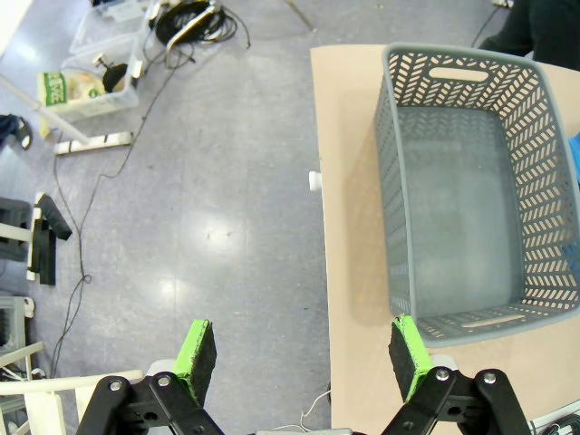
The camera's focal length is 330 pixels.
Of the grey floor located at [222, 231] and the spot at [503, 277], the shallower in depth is the spot at [503, 277].
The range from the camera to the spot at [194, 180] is 134cm.
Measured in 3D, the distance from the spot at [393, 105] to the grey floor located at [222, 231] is 108cm.
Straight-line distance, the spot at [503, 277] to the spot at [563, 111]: 33cm.
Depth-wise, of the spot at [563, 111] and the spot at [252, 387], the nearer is the spot at [563, 111].
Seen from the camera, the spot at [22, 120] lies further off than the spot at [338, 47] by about 106cm.
